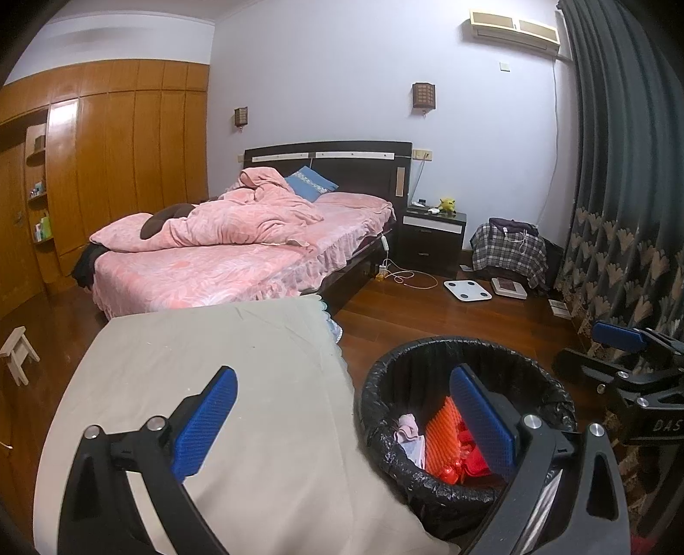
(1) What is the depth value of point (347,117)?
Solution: Point (347,117) sits about 219.6 centimetres away.
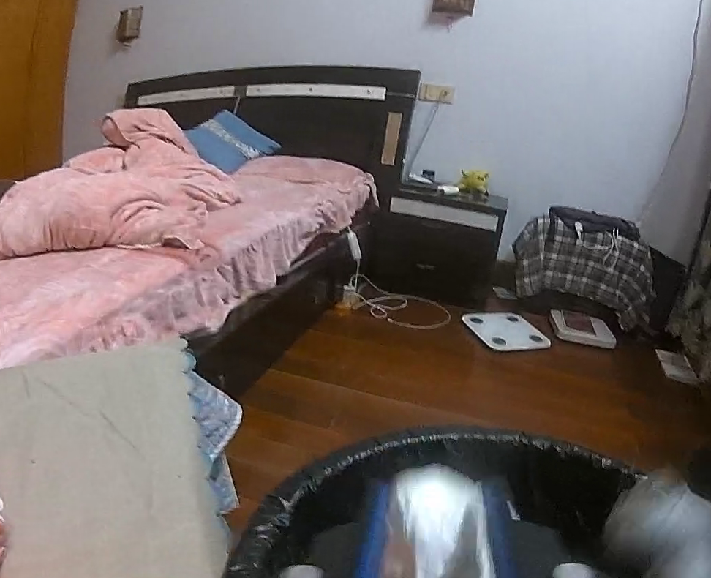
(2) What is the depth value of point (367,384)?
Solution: Point (367,384) sits about 133.3 centimetres away.
